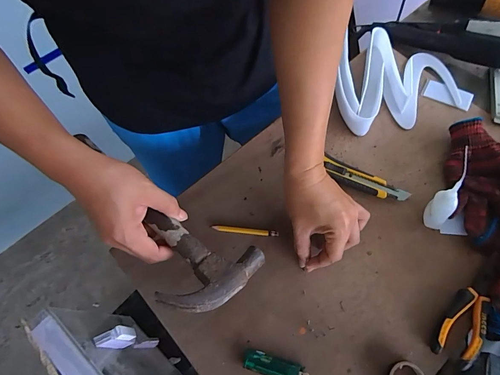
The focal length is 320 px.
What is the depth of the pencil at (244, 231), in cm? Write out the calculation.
Opposite edges: (211, 227), (278, 234)
True span parallel to the image plane ≈ 10.0 cm
Span in the image = √((278 − 211)² + (234 − 227)²) = 67 px
Depth = focal length × true span / span in the image = 320 × 10.0 / 67 = 47.8 cm
